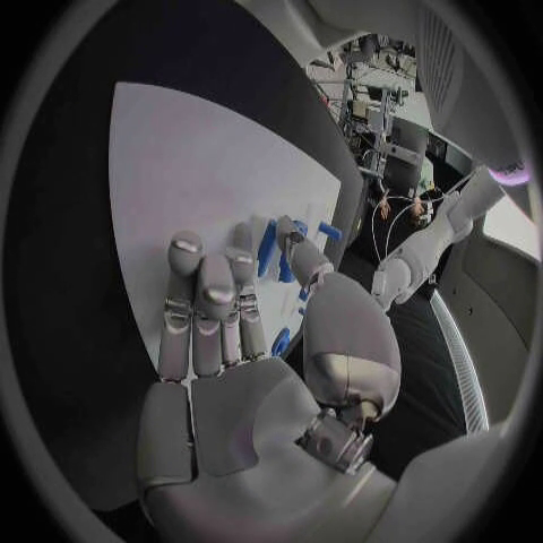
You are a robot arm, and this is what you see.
Operator: Tell me the distance from the viewpoint to point 277,311. Give it in cm. No need to be exact.
Robot: About 27 centimetres.
Operator: Looking at this photo, is point 153,194 farther from the camera than point 310,154?
Robot: No
Operator: Work out whether point 160,319 or point 316,126 is the more distant one.
Robot: Point 316,126 is farther.
Operator: Give me the depth of point 229,214. Give it in cm. No need to be exact.
Robot: About 12 centimetres from the camera.
